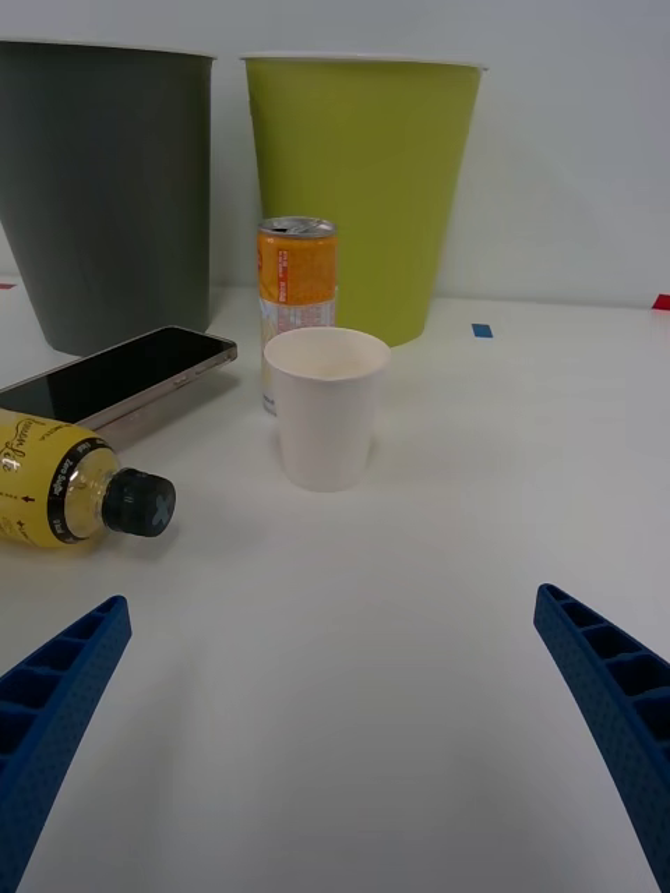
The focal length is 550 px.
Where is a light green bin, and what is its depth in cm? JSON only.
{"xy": [362, 183], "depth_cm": 42.8}
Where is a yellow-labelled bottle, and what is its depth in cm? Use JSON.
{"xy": [55, 494], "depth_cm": 24.6}
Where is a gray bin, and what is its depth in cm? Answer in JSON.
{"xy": [106, 183], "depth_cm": 39.8}
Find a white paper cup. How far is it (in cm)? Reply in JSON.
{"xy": [324, 403], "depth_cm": 29.4}
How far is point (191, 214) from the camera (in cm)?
46.8
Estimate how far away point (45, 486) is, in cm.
24.4
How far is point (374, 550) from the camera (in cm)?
29.7
